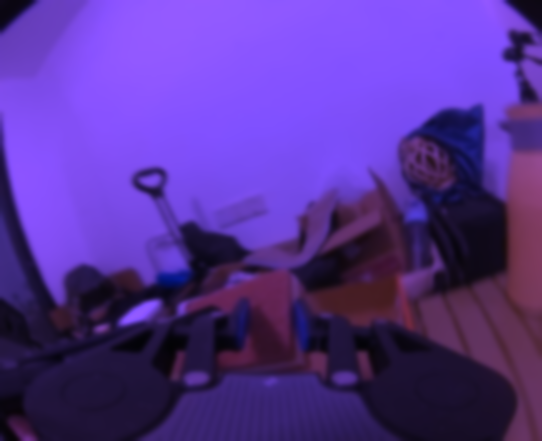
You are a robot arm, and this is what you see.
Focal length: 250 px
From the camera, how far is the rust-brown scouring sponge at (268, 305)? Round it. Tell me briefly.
Maybe 15 cm.
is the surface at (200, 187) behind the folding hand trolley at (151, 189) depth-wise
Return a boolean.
True
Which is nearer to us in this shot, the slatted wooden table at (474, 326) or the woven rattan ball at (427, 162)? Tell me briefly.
The slatted wooden table, by the look of it.
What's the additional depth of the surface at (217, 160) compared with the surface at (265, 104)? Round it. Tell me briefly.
My estimate is 15 cm.
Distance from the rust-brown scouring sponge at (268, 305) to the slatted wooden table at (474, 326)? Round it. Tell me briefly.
It's about 37 cm.
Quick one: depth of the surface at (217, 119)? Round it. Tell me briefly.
Estimated at 94 cm.
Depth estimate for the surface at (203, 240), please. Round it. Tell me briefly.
Depth: 93 cm.
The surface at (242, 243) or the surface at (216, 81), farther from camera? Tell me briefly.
The surface at (242, 243) is further away.
